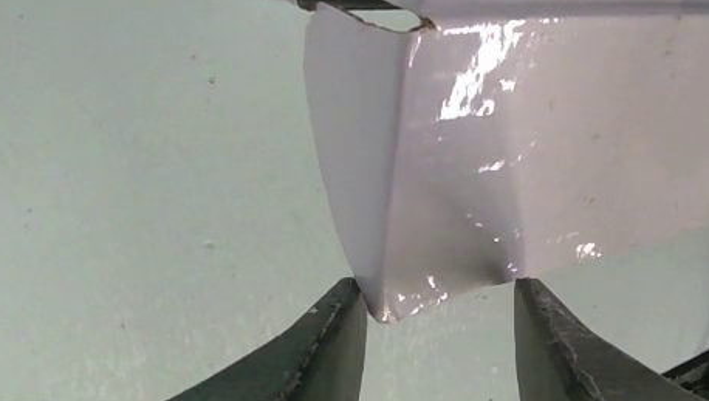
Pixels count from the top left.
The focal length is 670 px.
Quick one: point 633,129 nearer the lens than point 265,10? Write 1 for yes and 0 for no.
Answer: 1
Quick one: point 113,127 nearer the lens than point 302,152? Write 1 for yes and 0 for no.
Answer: 1
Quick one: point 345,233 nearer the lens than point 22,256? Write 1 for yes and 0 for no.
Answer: 1
